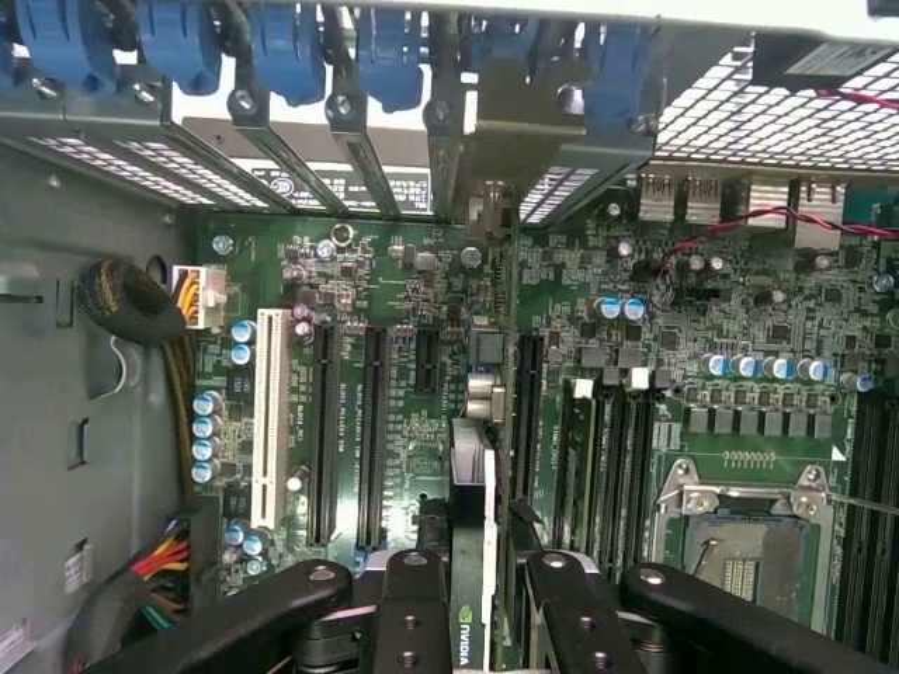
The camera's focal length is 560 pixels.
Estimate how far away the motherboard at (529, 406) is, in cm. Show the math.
Real size ≈ 28.7 cm
Edge pixels: (197, 385), (890, 429)
Size in pixels = sqrt((890 - 197)^2 + (429 - 385)^2) = 694 px
Depth = focal length * real size / size in pixels = 560 * 28.7 / 694 = 23.2 cm
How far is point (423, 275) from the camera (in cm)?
22.5
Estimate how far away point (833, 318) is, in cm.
22.7
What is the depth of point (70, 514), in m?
0.166
